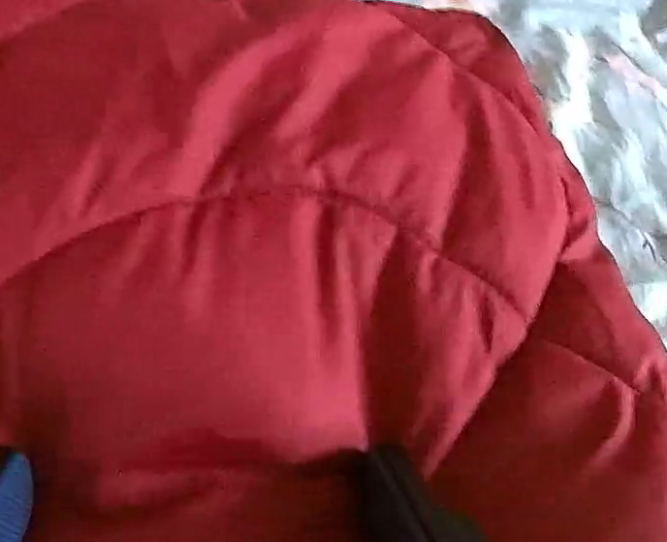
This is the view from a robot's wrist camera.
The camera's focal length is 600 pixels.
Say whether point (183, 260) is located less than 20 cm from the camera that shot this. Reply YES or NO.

YES

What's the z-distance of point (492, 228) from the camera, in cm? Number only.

14.2

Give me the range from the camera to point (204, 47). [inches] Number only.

6.1

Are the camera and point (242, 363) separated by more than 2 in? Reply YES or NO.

YES

